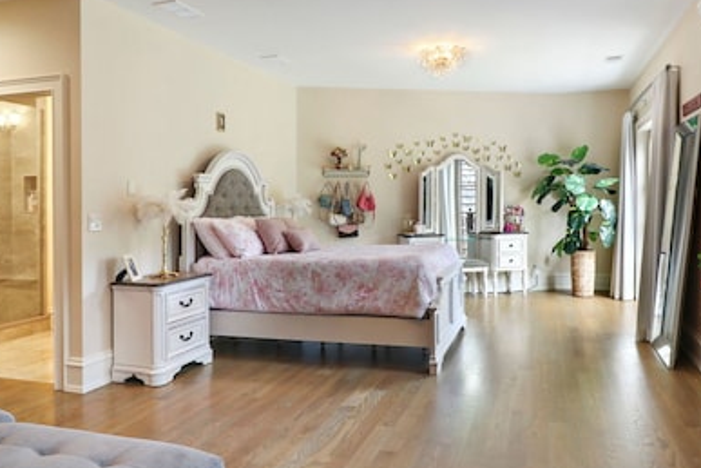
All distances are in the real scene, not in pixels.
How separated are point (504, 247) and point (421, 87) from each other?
234 cm

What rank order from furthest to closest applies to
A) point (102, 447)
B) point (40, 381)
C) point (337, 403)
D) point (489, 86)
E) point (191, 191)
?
point (489, 86) → point (191, 191) → point (40, 381) → point (337, 403) → point (102, 447)

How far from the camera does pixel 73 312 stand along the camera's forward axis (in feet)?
12.8

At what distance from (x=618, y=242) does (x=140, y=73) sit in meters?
5.70

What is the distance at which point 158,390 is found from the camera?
12.6ft

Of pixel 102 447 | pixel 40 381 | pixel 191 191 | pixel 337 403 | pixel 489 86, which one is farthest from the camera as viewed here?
pixel 489 86

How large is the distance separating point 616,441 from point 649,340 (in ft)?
7.49

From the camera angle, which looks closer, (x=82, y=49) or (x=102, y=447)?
(x=102, y=447)

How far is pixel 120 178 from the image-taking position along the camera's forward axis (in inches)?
164

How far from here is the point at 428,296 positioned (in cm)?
407

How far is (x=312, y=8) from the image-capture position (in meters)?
4.19

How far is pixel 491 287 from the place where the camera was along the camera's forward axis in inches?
289

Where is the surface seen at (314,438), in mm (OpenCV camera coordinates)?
(-180, 1041, 2955)

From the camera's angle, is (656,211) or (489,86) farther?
(489,86)

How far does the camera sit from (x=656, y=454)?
8.63ft

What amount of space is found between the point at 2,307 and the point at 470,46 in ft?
17.7

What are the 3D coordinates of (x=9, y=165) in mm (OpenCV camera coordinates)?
(-3692, -748, 6339)

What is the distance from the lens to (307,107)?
7.45m

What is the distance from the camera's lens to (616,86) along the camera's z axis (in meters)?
6.96

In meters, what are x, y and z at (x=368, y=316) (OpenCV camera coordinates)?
(0.14, 0.61, 4.27)

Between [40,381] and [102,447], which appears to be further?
[40,381]

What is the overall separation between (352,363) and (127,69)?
2.75 m

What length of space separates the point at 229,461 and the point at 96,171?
2.26 m
